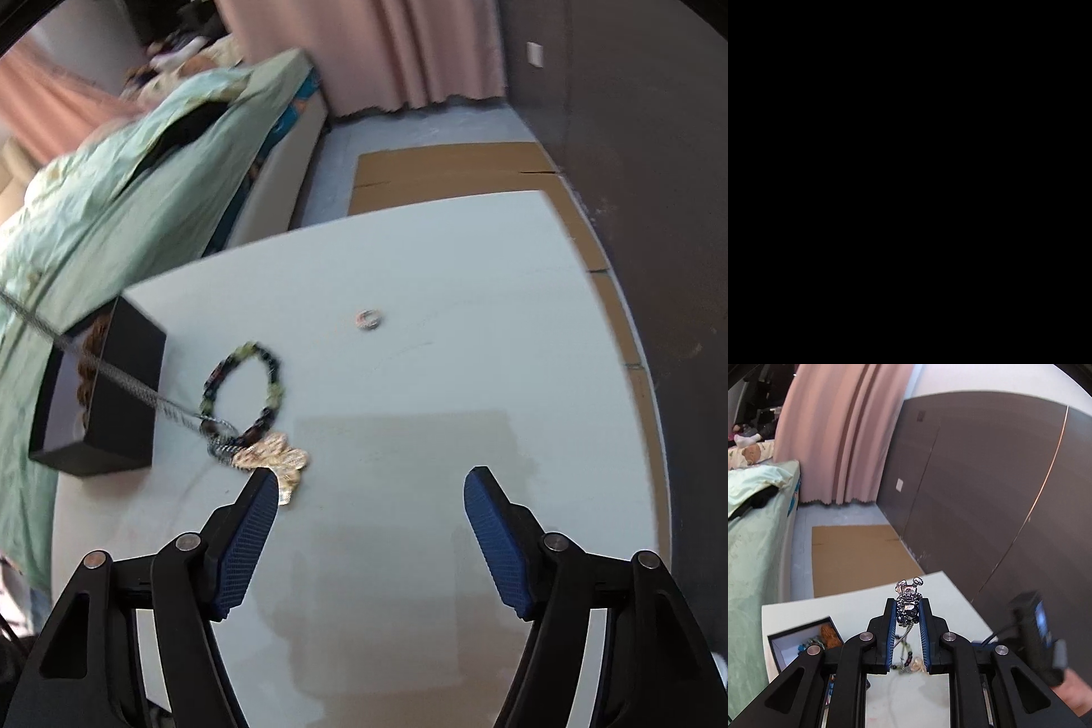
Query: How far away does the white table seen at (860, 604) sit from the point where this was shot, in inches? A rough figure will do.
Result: 12 inches, roughly.
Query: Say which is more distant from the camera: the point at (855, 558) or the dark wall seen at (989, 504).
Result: The point at (855, 558) is the more distant one.
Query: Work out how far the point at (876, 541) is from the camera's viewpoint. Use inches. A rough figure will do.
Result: Depth: 50 inches.
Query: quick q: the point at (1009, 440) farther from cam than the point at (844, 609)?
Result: Yep.
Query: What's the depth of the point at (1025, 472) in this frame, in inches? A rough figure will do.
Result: The camera is 20 inches from the point at (1025, 472).
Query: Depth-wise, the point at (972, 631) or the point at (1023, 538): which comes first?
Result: The point at (972, 631) is nearer.
